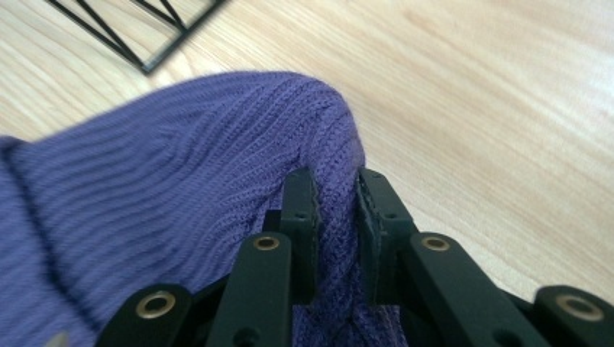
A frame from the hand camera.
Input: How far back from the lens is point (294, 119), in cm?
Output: 13.3 centimetres
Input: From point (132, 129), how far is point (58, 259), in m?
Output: 0.069 metres
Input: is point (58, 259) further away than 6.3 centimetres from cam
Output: Yes
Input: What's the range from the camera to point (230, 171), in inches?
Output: 5.6 inches
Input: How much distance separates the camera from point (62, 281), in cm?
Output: 13.2 centimetres
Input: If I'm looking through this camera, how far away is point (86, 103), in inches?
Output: 6.9 inches
